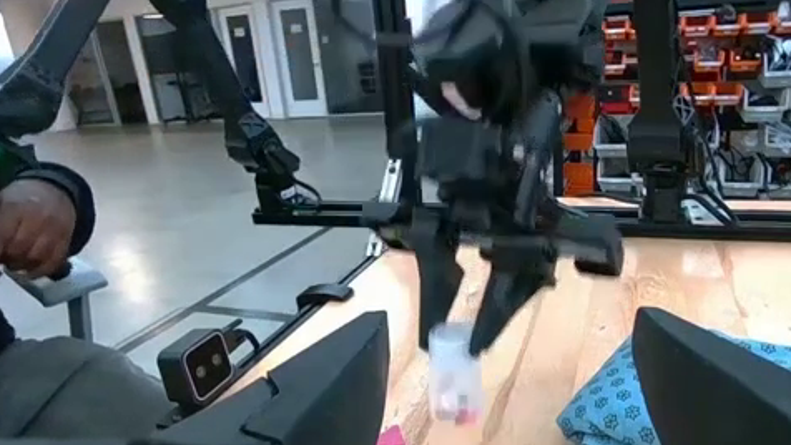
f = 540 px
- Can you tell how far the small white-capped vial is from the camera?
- 34.5 cm
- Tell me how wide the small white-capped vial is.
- 3.3 cm
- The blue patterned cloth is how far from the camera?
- 32.1 cm
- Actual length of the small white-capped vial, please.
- 6.4 cm
